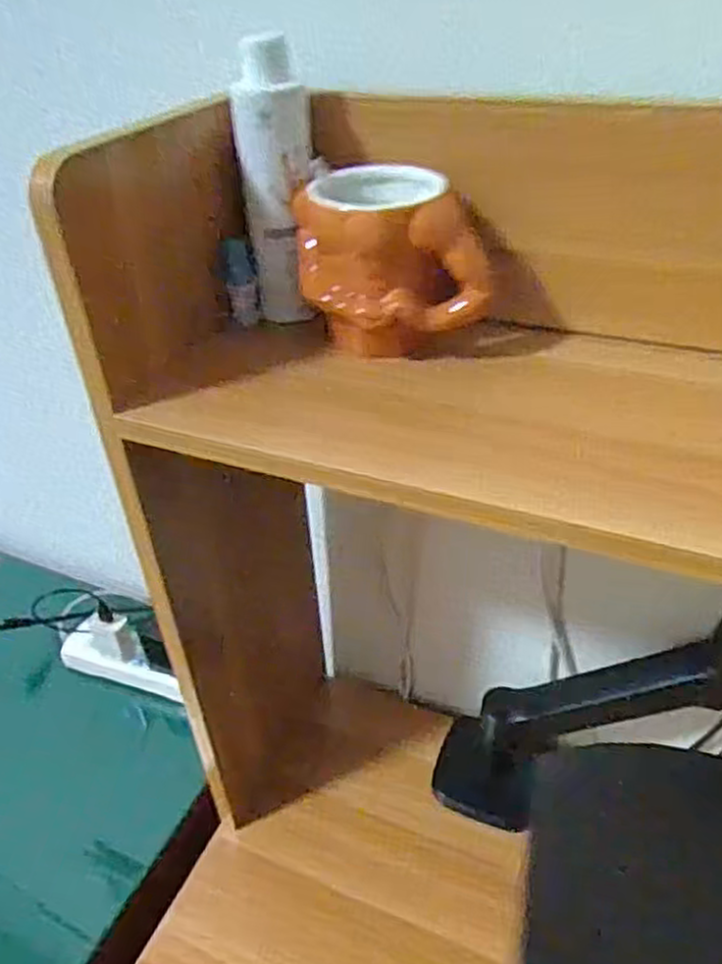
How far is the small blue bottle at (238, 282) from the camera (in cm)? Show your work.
Opposite edges: (232, 237), (250, 327)
True size ≈ 6.1 cm
Apparent size = √((250 - 232)² + (327 - 237)²) = 92 px
Focal length ≈ 740 px
Depth = focal length × true size / apparent size = 740 × 6.1 / 92 = 49.1 cm
